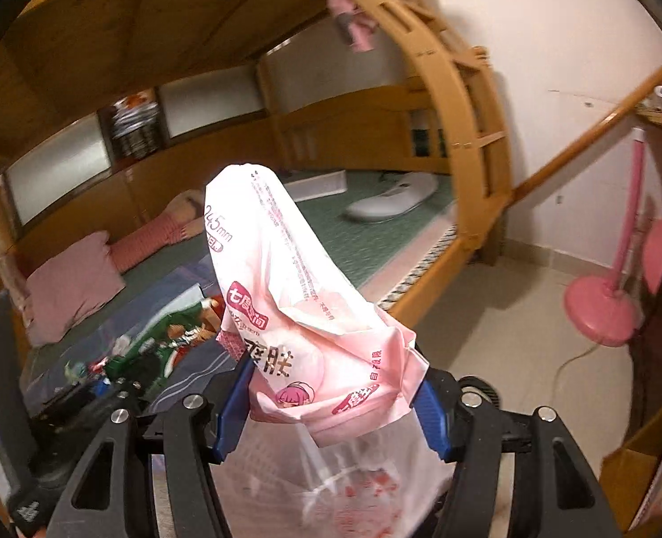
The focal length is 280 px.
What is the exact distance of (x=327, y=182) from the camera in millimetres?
1381

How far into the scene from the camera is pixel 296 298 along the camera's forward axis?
0.107 metres

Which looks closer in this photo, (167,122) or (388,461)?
(388,461)

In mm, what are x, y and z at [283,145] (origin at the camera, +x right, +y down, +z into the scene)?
(-343, -881, 1808)

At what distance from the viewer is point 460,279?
3.490 ft

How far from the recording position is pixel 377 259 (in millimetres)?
652

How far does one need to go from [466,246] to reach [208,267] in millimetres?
778

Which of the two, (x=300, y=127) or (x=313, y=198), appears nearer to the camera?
(x=313, y=198)

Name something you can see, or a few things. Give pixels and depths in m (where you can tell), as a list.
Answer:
- pink plastic package [293,309]: 0.105 m
- green bag [168,340]: 0.183 m
- pink fan stand [605,304]

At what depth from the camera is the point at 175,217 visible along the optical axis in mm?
1181

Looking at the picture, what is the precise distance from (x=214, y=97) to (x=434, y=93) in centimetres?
153.6

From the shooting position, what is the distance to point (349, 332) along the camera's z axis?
10.5 cm

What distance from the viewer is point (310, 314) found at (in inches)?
4.17

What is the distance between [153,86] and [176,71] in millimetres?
165

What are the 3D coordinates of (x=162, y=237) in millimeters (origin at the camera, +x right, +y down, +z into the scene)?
(-806, -153, 1137)

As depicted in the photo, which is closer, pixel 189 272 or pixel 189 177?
pixel 189 272

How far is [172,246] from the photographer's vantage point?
1.134m

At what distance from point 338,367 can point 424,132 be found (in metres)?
1.241
